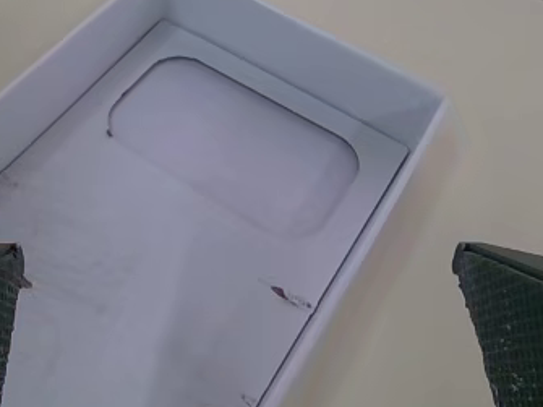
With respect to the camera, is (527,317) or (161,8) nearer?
(527,317)

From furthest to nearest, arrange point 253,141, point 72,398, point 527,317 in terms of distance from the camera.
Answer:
point 253,141, point 72,398, point 527,317

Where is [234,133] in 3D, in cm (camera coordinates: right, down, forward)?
(-1.4, -2.6, 23.8)

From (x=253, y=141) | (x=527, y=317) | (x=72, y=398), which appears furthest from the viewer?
(x=253, y=141)

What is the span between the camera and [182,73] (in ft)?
0.818

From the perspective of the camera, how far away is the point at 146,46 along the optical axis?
9.87 inches

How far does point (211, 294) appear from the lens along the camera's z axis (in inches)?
7.78

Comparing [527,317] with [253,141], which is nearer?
[527,317]

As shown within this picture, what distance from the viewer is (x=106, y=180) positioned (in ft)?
0.706

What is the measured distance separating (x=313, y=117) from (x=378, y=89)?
0.083 ft

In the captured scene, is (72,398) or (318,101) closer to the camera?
(72,398)

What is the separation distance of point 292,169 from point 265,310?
2.30 inches

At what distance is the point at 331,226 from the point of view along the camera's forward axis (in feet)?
0.728

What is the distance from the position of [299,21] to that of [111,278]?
11.5cm

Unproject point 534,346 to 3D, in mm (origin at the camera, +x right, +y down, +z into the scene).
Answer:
(33, 18, 86)

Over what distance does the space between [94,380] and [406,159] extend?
0.458 ft

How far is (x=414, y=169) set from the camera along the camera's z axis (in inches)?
8.68

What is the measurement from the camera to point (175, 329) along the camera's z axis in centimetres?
18.8

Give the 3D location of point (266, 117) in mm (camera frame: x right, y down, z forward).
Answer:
(-2, -32, 245)

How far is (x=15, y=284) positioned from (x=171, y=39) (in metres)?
0.178

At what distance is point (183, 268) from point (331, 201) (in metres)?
0.059

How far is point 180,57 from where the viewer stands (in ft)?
0.831

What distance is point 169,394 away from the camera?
0.580ft
